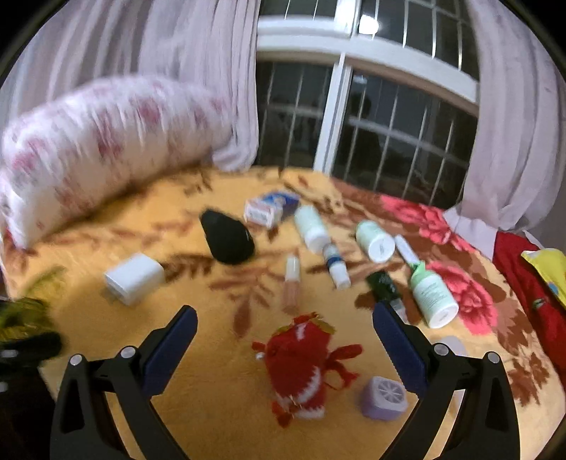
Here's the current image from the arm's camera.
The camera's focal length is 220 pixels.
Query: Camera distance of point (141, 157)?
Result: 33.2 centimetres from the camera.
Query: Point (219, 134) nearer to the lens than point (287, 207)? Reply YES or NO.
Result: NO
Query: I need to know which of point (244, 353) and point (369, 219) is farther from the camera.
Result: I think point (369, 219).
